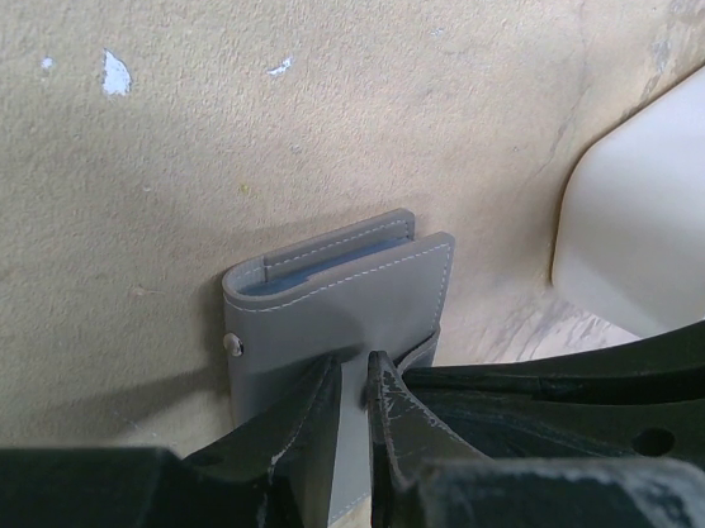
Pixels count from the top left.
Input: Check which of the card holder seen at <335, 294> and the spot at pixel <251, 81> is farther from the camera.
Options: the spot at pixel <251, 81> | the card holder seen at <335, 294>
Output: the card holder seen at <335, 294>
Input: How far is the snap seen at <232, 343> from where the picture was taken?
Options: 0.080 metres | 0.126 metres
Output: 0.126 metres
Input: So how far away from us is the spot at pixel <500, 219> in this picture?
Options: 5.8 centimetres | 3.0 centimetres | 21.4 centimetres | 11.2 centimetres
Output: 21.4 centimetres
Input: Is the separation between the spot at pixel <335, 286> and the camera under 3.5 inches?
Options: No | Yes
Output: No
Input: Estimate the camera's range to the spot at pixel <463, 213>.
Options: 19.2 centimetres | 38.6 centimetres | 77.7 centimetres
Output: 19.2 centimetres
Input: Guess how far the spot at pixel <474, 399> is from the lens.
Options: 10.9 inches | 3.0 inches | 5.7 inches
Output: 5.7 inches
